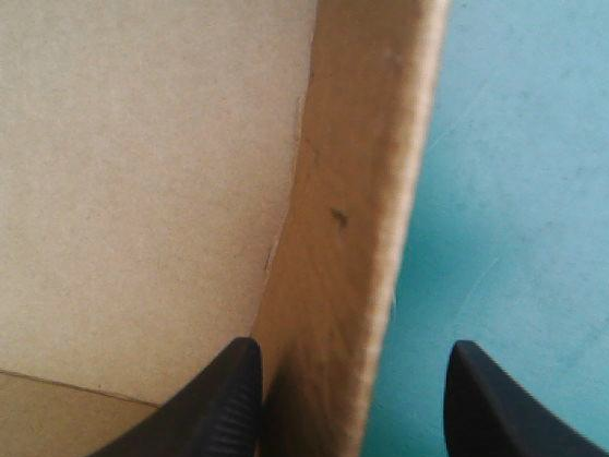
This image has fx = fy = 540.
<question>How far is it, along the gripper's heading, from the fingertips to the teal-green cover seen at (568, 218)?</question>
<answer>5.6 centimetres</answer>
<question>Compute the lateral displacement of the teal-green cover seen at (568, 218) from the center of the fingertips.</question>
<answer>right 6.7 centimetres</answer>
